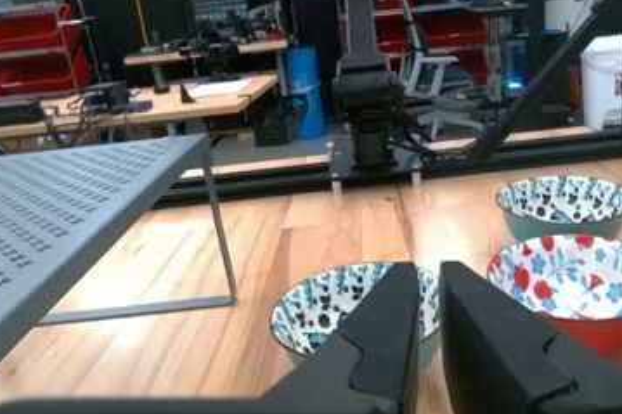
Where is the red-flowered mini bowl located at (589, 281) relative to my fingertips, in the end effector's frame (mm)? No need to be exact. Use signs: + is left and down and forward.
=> -148, 152, 281
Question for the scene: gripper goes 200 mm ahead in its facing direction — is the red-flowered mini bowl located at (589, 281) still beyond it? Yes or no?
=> Yes
